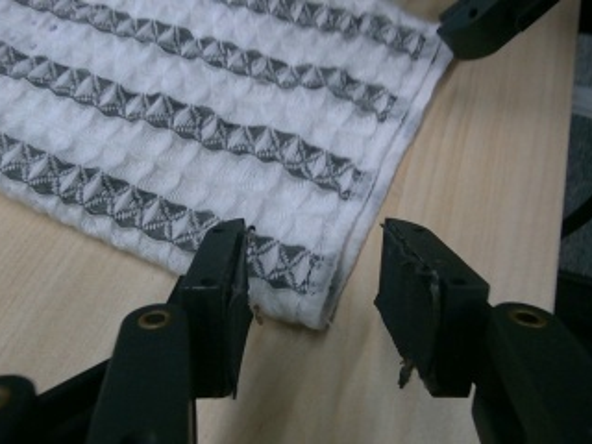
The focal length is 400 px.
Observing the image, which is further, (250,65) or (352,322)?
(250,65)

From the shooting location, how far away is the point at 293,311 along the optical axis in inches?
4.33

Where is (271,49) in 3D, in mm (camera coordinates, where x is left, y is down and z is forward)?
(10, -67, 153)

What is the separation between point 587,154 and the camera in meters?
0.927

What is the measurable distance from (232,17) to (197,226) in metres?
0.094

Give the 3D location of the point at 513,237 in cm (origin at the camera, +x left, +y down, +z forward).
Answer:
(-6.6, 0.5, 12.3)

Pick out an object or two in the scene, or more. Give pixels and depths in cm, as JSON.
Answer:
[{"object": "towel", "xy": [171, 121], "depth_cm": 13.7}]

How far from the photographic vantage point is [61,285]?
0.112 metres

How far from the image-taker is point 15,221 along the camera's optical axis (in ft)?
0.396

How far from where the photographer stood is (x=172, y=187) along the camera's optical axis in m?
0.126

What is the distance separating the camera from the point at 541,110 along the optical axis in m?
0.145

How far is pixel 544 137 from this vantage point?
0.140m

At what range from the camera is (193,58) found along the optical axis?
0.150 m

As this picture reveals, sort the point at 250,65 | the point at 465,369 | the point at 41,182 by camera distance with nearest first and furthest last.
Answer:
the point at 465,369, the point at 41,182, the point at 250,65

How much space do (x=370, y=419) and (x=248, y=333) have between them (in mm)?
37

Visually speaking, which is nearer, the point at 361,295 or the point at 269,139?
the point at 361,295

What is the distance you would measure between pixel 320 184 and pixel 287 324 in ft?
0.148

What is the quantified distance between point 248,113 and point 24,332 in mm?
95
